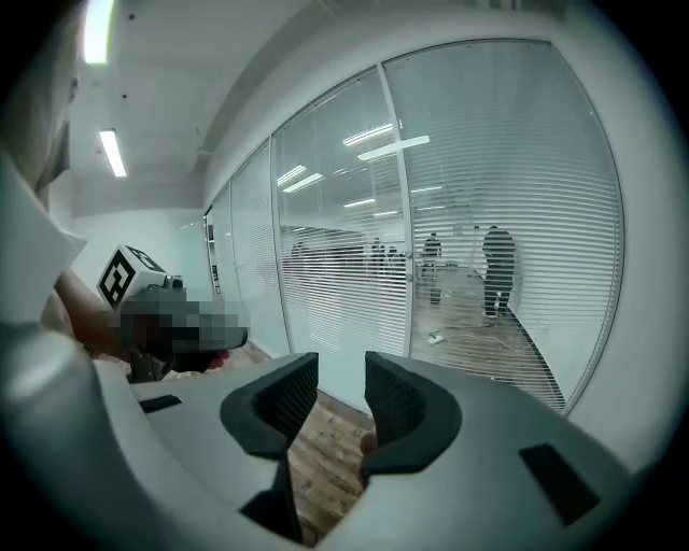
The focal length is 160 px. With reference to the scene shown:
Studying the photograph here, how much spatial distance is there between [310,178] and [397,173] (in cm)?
63.3

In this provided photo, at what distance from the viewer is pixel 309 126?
0.996 metres

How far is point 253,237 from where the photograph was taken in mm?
1633

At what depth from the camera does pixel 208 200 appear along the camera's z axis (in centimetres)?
270.8

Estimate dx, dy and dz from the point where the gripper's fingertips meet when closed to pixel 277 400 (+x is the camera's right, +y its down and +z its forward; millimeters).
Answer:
(-25, 9, -43)

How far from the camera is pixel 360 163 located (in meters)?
0.831

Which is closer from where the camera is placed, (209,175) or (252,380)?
(252,380)

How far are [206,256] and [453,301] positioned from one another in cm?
467.0

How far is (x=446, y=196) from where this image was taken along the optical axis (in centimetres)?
62.3

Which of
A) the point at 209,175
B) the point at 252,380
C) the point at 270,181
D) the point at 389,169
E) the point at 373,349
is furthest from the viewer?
the point at 209,175

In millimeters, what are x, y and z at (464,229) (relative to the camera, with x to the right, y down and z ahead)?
(534, -193, 605)

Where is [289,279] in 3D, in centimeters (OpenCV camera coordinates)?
(-46.3, 4.9, 135.0)

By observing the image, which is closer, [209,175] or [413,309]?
[413,309]

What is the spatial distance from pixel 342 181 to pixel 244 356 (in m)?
2.352

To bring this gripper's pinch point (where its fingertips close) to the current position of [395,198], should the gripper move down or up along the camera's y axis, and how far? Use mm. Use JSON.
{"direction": "up", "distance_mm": 434}

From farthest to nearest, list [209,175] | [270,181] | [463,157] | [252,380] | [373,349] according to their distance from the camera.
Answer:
1. [209,175]
2. [270,181]
3. [373,349]
4. [463,157]
5. [252,380]

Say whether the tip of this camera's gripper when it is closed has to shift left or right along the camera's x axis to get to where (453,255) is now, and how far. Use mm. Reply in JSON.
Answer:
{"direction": "right", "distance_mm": 506}

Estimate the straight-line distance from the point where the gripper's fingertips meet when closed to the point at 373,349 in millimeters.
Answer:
980

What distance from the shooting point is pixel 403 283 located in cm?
80.5

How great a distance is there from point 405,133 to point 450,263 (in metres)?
0.690

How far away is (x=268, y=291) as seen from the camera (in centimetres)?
158.4

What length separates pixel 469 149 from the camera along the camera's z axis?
512 millimetres

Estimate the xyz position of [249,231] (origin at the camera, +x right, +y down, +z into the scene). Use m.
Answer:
(-1.079, -0.480, 1.687)

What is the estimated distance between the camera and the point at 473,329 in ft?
2.044

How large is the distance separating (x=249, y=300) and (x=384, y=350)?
5.924 ft

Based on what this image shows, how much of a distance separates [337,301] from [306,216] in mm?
648

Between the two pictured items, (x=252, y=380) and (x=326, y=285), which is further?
(x=326, y=285)
